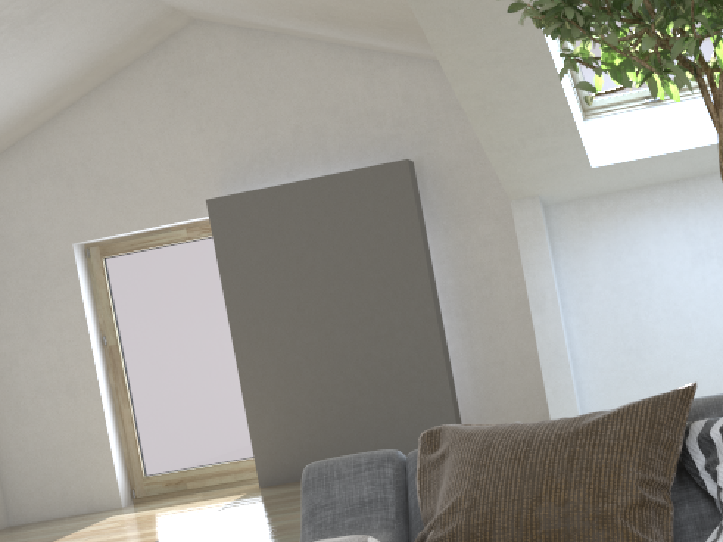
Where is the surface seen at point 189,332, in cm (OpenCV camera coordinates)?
(-138, 50, 1089)

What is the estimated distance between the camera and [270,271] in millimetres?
10157

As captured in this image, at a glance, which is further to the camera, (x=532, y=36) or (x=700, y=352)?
(x=700, y=352)

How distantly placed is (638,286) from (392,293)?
1954 mm

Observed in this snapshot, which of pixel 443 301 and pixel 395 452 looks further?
pixel 443 301

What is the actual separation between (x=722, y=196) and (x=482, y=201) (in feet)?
6.61

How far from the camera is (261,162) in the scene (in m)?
10.5

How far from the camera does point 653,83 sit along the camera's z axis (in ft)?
9.67

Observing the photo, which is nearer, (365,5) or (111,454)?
(365,5)

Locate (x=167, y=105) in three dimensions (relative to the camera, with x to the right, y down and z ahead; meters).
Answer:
(-1.51, -1.30, 10.73)

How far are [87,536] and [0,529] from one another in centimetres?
223

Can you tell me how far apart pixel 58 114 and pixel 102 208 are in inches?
32.9

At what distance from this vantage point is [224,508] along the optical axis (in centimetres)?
908

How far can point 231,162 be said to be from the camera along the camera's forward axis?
10584 mm

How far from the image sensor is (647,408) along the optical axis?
2.30 metres

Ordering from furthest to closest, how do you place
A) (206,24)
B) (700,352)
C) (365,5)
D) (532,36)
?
(206,24), (700,352), (365,5), (532,36)

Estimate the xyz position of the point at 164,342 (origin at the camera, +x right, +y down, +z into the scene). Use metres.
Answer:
(-1.58, 0.59, 10.95)

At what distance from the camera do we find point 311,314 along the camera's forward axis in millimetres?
10066

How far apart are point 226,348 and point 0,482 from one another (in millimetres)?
2145

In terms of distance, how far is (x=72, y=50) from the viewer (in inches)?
396

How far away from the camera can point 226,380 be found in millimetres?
10807

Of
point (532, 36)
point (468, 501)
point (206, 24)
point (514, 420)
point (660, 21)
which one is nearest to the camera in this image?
point (468, 501)

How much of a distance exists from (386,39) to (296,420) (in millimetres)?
2934
